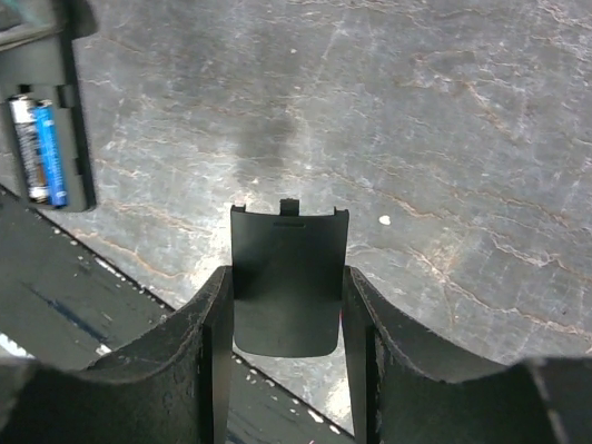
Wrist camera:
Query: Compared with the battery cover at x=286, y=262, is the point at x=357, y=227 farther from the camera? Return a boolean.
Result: true
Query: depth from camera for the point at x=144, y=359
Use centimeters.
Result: Approximately 7.5 cm.
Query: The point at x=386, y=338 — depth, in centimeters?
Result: Estimated at 8.6 cm.
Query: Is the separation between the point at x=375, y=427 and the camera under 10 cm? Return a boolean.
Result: true
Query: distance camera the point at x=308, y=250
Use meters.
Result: Approximately 0.141 m.
